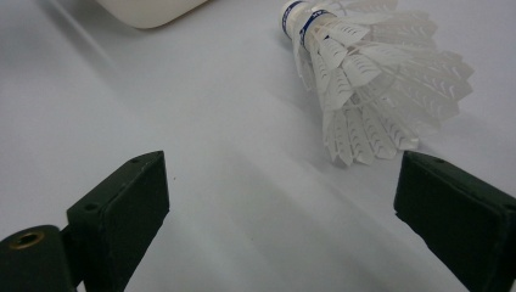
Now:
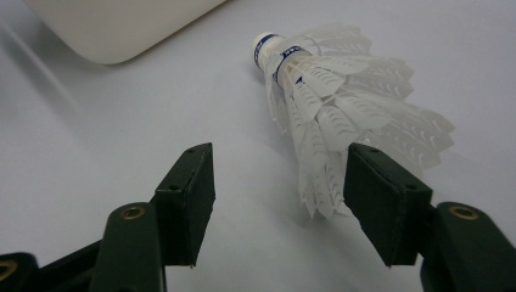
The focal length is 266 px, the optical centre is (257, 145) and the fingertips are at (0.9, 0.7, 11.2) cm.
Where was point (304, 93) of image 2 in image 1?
[330, 46]
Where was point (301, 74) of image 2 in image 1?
[327, 32]
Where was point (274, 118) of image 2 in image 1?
[300, 75]
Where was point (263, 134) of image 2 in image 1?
[288, 93]
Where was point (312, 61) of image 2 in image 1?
[338, 20]
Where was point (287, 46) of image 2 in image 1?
[314, 10]
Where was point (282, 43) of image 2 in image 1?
[310, 8]
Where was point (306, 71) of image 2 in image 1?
[332, 28]
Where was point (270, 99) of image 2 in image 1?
[297, 59]
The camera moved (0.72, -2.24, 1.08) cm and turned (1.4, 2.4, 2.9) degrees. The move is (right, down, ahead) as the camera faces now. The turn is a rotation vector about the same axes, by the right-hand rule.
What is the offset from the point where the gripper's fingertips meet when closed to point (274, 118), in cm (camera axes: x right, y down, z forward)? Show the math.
In image 1: (300, 75)
Lens distortion: small
Corrected for the turn = (300, 75) rotated by (-1.4, -2.4, -2.9) degrees = (285, 80)
Shift in y = 80 - 118 = -38 px
Pixels from centre = 80 - 145 = -65 px
Depth = (focal length × move down - pixels from centre × move ahead) / shift = (266 × (-2.24) - (-65) × 1.08) / (-38) = (-595.84 - (-70.2)) / (-38) = -525.64 / (-38) = 13.8 cm
Right of the camera = (x - centre x) × depth / focal length = (274 - 257) × 13.8 / 266 = 0.9 cm
Down from the camera = (y - centre y) × depth / focal length = (118 - 145) × 13.8 / 266 = -1.4 cm
Offset = (right, down, depth) - fingertips = (0.9, -1.4, 13.8) - (0.9, 0.7, 11.2) = (0.0, -2.1, 2.6) cm
Between the fingers? no
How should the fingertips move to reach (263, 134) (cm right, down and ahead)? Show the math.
In image 1: (288, 93)
Lens distortion: small
Corrected for the turn = (288, 93) rotated by (-1.4, -2.4, -2.9) degrees = (274, 99)
Shift in y = 99 - 134 = -35 px
Pixels from centre = 99 - 145 = -46 px
Depth = (focal length × move down - pixels from centre × move ahead) / shift = (266 × (-2.24) - (-46) × 1.08) / (-35) = (-595.84 - (-49.68)) / (-35) = -546.16 / (-35) = 15.6 cm
Right of the camera = (x - centre x) × depth / focal length = (263 - 257) × 15.6 / 266 = 0.4 cm
Down from the camera = (y - centre y) × depth / focal length = (134 - 145) × 15.6 / 266 = -0.6 cm
Offset = (right, down, depth) - fingertips = (0.4, -0.6, 15.6) - (0.9, 0.7, 11.2) = (-0.5, -1.3, 4.4) cm
Between the fingers? no
